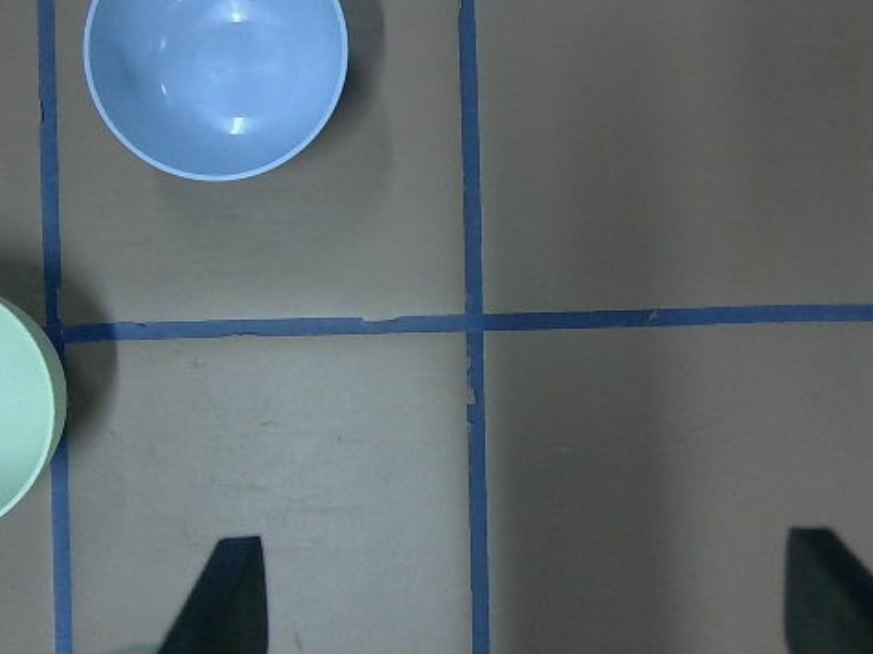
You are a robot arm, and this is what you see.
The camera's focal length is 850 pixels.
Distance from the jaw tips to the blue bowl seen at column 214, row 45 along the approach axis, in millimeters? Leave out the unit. 339
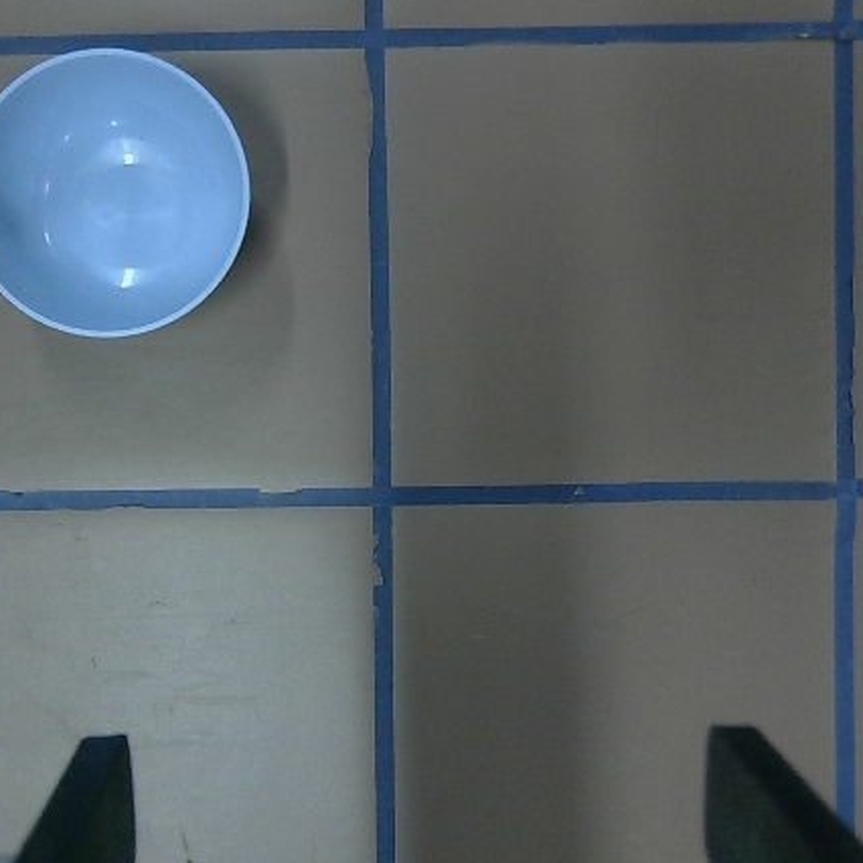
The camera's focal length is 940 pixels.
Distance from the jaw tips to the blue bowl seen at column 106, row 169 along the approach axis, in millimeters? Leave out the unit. 344
